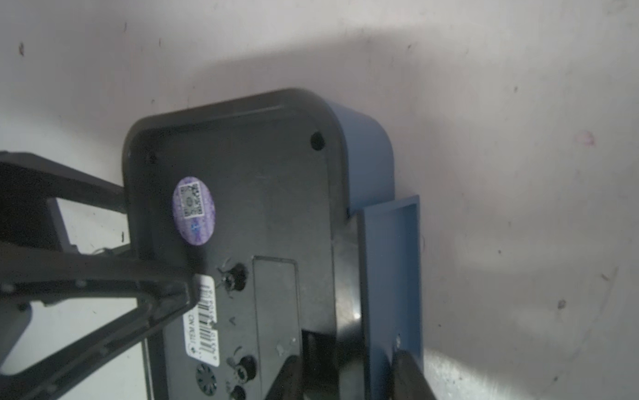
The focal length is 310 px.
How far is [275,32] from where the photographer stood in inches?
5.03

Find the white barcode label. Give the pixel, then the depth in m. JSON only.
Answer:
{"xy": [206, 327], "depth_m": 0.117}

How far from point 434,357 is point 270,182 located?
8.1cm

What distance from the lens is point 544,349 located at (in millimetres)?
97

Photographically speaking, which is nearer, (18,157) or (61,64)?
(18,157)

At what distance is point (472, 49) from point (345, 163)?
59 millimetres

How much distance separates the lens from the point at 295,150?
9.0cm

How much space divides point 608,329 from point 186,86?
0.606ft

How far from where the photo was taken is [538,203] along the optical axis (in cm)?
9.4

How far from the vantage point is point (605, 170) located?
8.6 cm

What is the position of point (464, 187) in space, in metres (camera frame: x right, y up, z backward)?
(0.047, 0.004, -0.102)

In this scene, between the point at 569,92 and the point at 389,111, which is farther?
the point at 389,111

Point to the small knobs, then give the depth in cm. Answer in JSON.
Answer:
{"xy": [245, 367], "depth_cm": 10.6}

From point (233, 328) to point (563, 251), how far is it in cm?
10.7

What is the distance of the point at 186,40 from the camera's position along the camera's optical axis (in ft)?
0.499

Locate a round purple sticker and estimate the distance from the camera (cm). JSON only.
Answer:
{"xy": [195, 212], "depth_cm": 11.3}

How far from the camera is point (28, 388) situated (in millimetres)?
96

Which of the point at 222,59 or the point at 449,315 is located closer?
the point at 449,315

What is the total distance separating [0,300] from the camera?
0.089 meters

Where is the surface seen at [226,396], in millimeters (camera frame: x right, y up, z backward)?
(-34, -67, -115)
